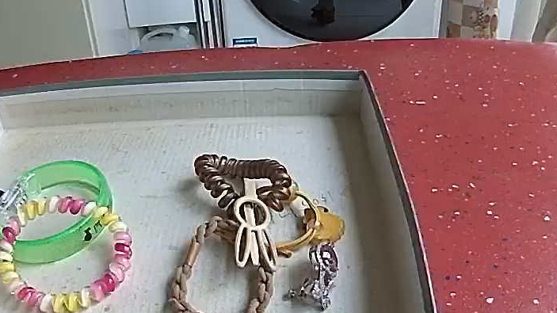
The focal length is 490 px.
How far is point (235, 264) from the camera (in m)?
0.237
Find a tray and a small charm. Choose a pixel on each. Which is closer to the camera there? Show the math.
Tray: pixel (143, 131), depth ≈ 34.1 cm
Small charm: pixel (324, 260), depth ≈ 22.0 cm
Depths: 22.0 < 34.1
Closer to the camera: small charm
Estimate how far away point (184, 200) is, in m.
0.277
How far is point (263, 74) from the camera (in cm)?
33.1
